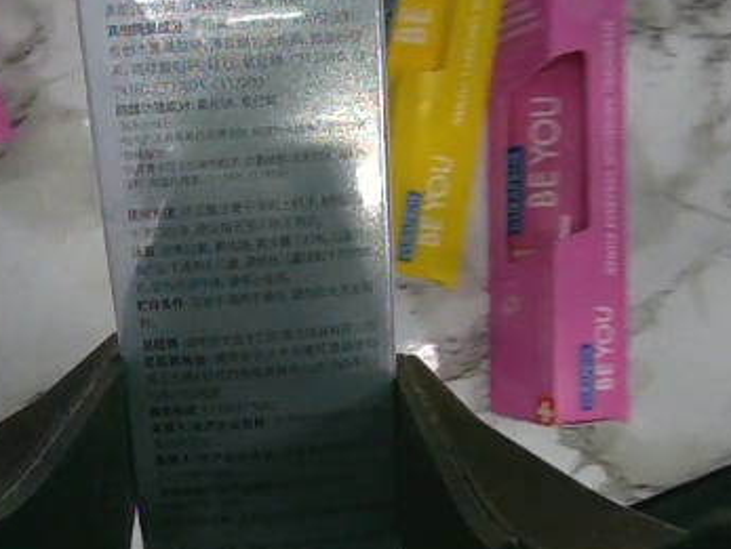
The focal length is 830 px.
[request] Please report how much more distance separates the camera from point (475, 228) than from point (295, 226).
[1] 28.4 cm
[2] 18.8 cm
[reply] 2
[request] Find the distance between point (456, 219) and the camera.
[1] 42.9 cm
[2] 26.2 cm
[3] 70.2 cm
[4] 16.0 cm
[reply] 2
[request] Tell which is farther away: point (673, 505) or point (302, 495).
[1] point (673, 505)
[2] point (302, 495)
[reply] 1
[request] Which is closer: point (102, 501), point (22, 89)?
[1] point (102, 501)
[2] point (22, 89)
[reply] 1
